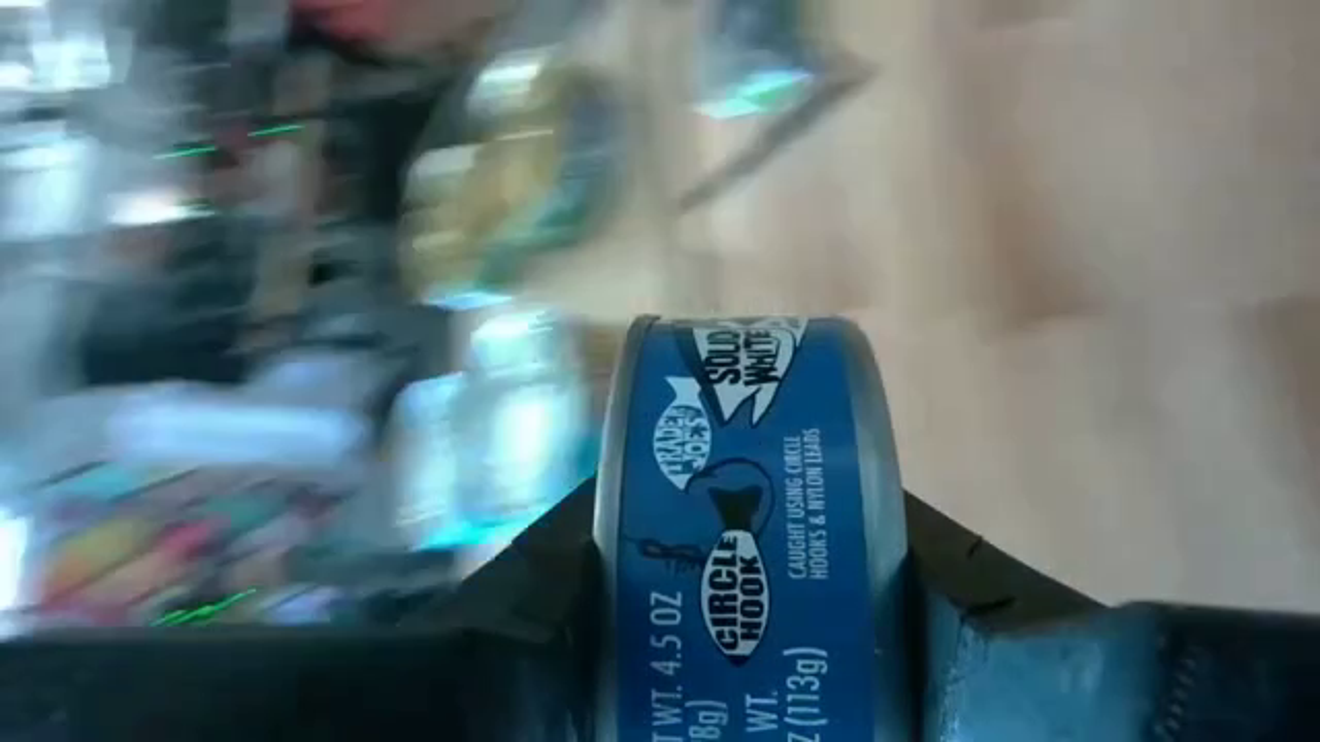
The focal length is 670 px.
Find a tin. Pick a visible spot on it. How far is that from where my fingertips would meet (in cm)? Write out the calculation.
Where the fingertips would meet: pixel (726, 493), depth ≈ 11.0 cm
Tin: pixel (749, 495), depth ≈ 7.8 cm
Forward = object depth - fingertip depth = 7.8 - 11.0 = -3.2 cm
Right of the fingertips ≈ 0.0 cm
Down from the fingertips ≈ -0.5 cm
Distance = √(forward² + right² + down²) = √((-3.2)² + 0.0² + (-0.5)²) = 3.2 cm
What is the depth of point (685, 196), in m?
0.499
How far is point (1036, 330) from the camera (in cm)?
28.0
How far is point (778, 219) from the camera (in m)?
0.416
